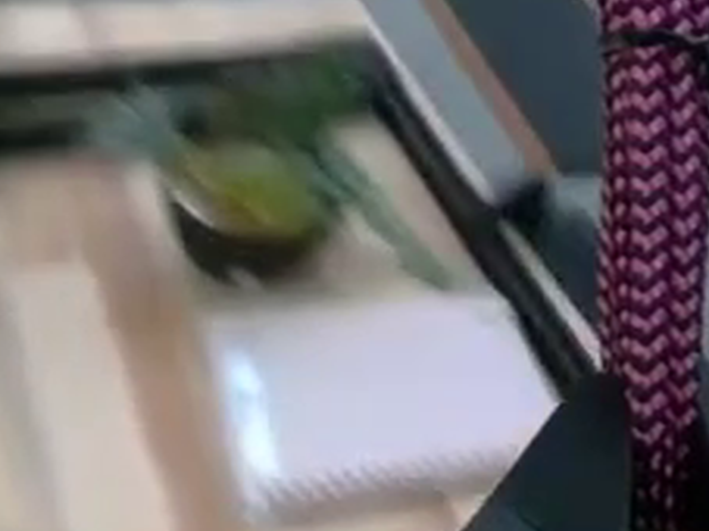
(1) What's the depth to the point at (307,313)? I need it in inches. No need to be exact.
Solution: 24
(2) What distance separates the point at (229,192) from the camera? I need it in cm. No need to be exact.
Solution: 58
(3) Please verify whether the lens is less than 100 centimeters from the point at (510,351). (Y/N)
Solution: Y
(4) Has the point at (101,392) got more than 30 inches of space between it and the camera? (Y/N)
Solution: N
